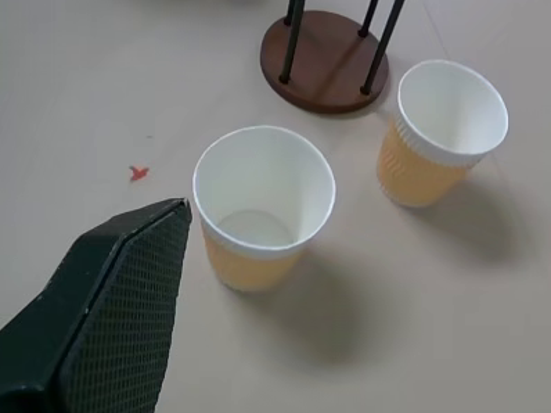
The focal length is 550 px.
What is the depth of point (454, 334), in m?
0.34
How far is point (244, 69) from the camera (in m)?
0.42
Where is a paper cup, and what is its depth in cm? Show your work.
Position in the image: (450, 119)
Edges: (379, 178), (484, 78)
Size in pixels = sqrt((484 - 379)^2 + (178 - 78)^2) = 145 px
Physical size: about 9.8 cm
Distance = focal length * physical size / size in pixels = 550 * 9.8 / 145 = 37.2 cm
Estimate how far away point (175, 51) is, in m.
0.42
